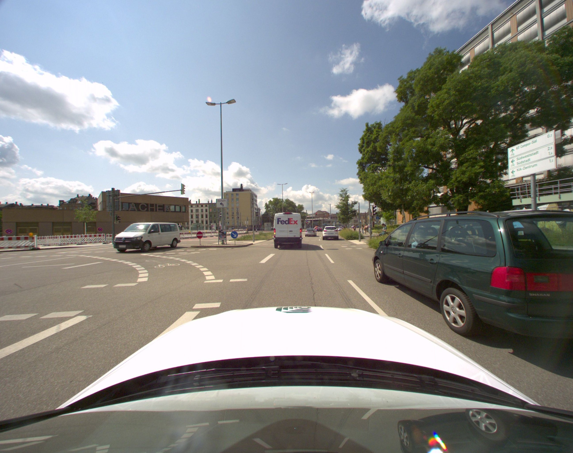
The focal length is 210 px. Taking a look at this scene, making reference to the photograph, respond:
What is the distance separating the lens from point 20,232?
2751 cm

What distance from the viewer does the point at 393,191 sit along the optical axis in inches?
419

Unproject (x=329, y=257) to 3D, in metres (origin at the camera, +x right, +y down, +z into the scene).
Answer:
(1.96, 1.59, 10.77)

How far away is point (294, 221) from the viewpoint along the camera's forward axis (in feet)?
47.7

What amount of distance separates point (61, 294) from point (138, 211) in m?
37.7

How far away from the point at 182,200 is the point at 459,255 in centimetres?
4499

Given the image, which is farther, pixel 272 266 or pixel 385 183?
pixel 385 183

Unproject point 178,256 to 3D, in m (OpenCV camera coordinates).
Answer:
(-6.10, 1.67, 11.71)

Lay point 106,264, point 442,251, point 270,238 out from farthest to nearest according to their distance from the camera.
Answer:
point 270,238
point 106,264
point 442,251

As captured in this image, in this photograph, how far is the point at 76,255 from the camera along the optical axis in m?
12.4

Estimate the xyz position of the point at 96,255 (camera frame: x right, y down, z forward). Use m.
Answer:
(-11.21, 1.72, 12.41)

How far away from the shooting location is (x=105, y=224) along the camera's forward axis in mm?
33166

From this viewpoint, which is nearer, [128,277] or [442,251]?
[442,251]

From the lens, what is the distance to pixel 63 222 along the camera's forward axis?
98.5 feet

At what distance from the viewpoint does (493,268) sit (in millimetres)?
2477

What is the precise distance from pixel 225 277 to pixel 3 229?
69.6 feet

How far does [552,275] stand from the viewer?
2050 mm

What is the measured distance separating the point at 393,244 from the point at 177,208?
43.3 m

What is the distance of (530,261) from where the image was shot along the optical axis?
2169mm

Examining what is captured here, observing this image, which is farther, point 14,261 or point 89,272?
point 14,261

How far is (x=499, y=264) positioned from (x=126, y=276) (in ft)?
28.9

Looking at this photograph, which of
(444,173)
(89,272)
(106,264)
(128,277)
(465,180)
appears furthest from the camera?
(444,173)

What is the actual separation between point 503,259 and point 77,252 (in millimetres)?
20050
